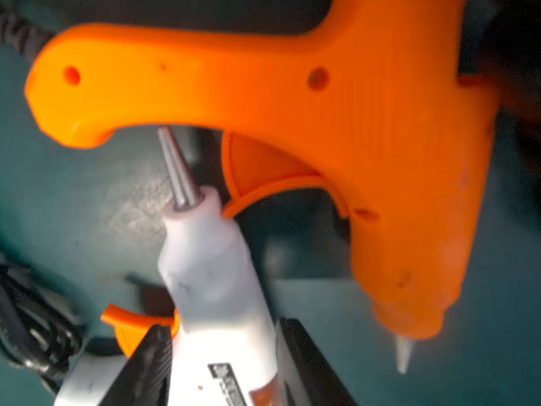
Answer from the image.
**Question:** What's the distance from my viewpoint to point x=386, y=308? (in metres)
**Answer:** 0.091

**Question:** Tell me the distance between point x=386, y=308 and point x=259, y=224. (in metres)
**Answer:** 0.045

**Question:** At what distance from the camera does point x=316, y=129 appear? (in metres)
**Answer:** 0.068

